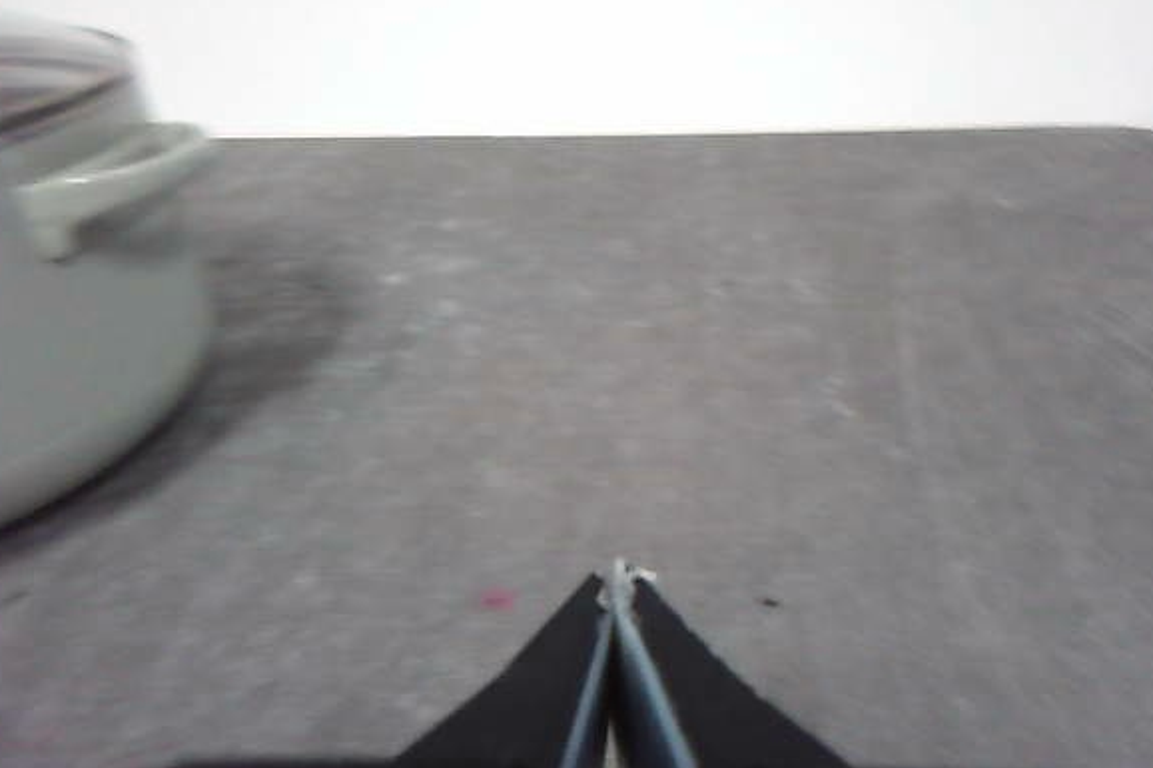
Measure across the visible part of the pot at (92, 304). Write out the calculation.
Physical size ~ 17.6 cm
Edges: (90, 30), (90, 475)
Apparent size = 475 - 30 = 445 px
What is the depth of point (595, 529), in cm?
32.7
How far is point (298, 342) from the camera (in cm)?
44.6
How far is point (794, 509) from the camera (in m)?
0.334
